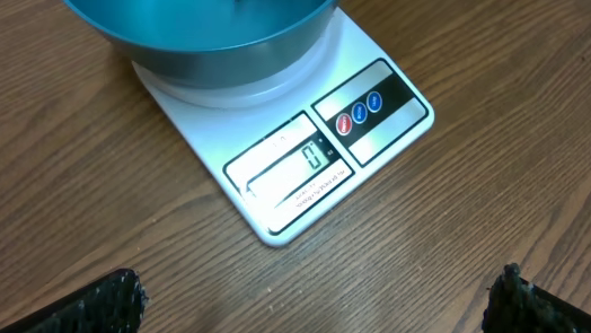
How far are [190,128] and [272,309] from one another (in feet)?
0.415

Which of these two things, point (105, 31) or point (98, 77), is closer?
point (105, 31)

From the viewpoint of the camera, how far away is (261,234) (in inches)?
8.90

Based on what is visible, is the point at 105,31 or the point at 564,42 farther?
the point at 564,42

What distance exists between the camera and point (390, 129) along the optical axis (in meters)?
0.250

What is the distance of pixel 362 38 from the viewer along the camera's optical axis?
26.8 cm

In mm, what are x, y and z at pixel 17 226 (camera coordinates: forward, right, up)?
(245, -176, -38)

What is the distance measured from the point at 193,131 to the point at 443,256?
0.603 feet

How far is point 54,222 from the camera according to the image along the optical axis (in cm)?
24.5

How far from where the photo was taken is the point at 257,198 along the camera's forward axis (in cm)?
23.1

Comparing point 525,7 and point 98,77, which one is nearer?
point 98,77

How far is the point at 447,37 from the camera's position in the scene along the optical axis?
29.7 centimetres

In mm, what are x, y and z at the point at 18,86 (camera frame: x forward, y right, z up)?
(281, -202, 59)

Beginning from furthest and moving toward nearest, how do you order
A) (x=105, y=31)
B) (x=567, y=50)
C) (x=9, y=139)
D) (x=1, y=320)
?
(x=567, y=50) > (x=9, y=139) > (x=1, y=320) > (x=105, y=31)

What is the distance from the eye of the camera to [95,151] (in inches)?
10.33

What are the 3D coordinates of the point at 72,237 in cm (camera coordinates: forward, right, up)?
(24.2, -14.1, -4.5)

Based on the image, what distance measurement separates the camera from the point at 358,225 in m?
0.243

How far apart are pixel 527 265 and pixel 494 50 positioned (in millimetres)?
175

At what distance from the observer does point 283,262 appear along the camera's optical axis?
235mm

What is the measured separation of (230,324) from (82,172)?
0.143m

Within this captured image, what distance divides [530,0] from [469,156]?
0.573 feet

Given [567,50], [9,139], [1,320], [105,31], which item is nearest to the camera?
[105,31]

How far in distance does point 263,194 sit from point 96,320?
154 millimetres
